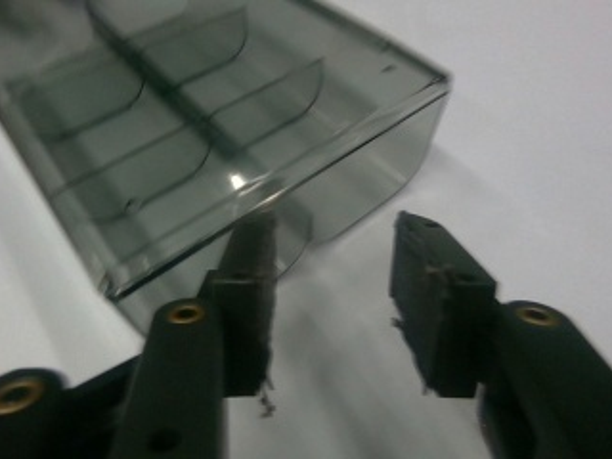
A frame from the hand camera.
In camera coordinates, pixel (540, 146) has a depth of 7.5 in.
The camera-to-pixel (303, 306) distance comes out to 5.5 in.
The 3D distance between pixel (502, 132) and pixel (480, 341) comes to 5.8 in.
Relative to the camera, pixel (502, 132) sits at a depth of 7.6 in.
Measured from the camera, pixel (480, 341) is 3.0 in away.
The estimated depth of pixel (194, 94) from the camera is 8.0 in.
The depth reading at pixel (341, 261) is 6.0 in.
